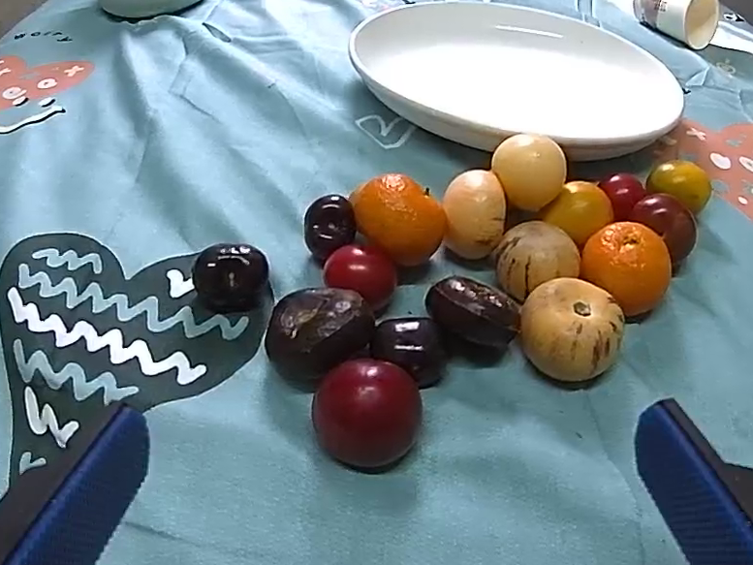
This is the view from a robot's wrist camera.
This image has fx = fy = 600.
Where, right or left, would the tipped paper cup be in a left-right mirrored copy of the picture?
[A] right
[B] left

B

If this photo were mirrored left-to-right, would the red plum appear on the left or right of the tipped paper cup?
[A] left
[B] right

B

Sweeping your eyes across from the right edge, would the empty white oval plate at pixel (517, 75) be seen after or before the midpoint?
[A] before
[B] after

A

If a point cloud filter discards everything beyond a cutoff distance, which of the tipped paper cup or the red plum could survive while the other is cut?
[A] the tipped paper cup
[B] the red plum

B

